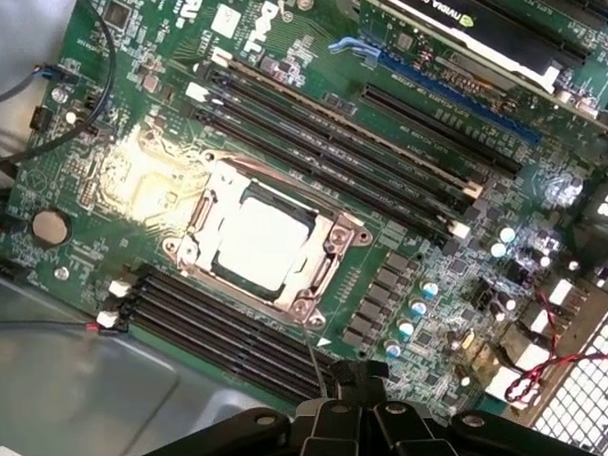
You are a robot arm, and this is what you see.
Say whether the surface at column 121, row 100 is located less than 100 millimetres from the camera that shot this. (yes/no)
No
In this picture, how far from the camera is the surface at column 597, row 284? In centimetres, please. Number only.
21.3
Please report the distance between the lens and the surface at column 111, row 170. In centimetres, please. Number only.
25.8
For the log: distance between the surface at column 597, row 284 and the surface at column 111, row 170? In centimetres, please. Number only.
26.4
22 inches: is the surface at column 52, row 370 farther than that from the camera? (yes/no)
No
